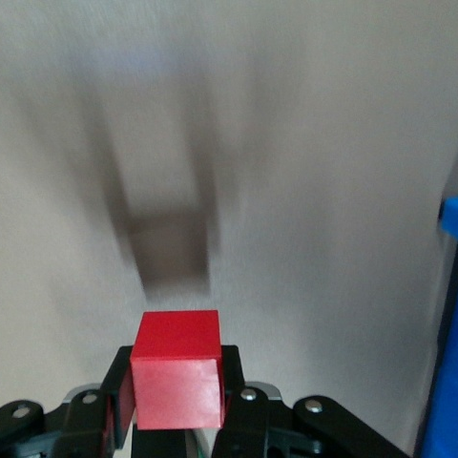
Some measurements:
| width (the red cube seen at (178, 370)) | 3 centimeters |
